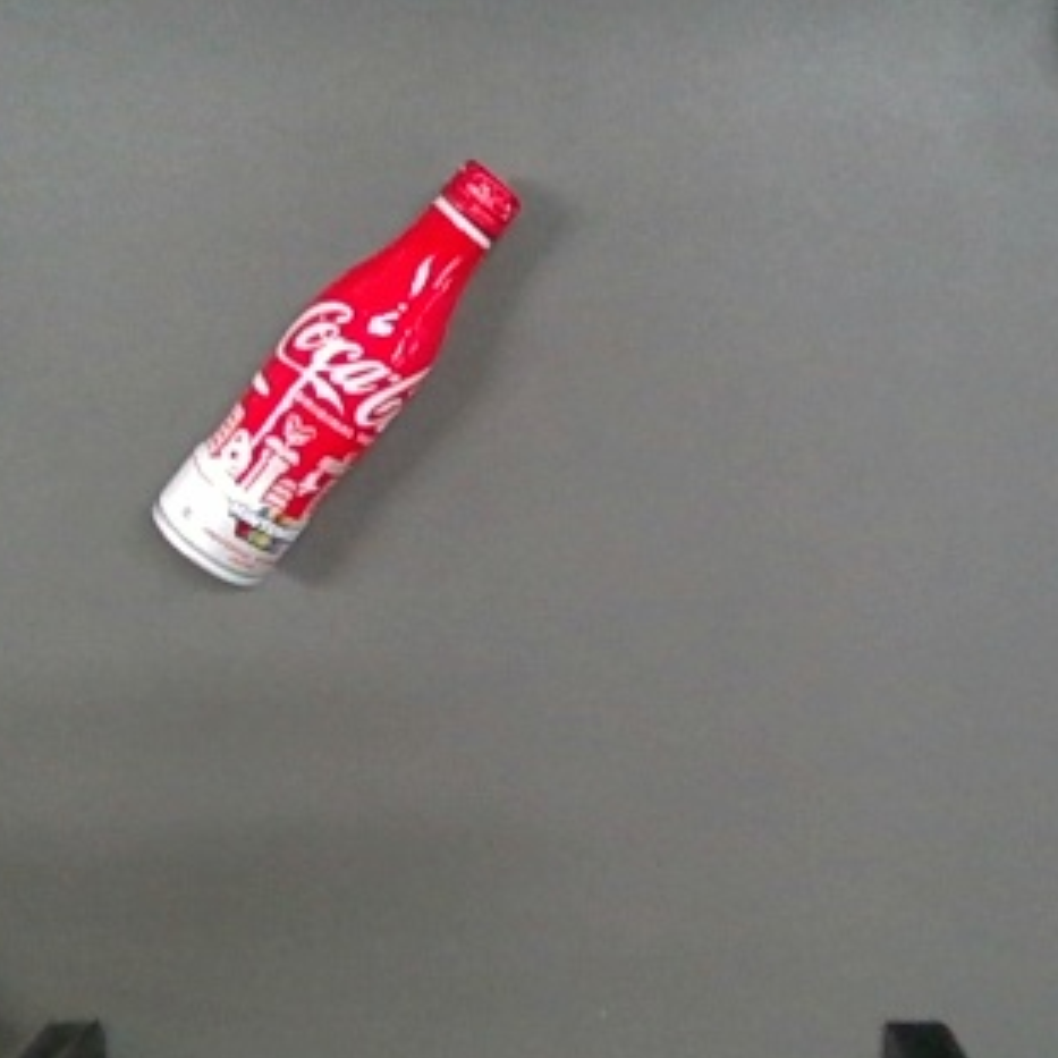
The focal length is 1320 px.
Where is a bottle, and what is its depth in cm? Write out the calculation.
Pixel: (348, 365)
Edge pixels: (192, 556), (496, 181)
Size in pixels = √((496 - 192)² + (556 - 181)²) = 483 px
True size ≈ 18.5 cm
Depth = focal length · true size / size in pixels = 1320 · 18.5 / 483 = 50.6 cm
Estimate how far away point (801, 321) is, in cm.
53.5
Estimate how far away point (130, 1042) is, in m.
0.609
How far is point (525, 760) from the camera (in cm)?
57.6
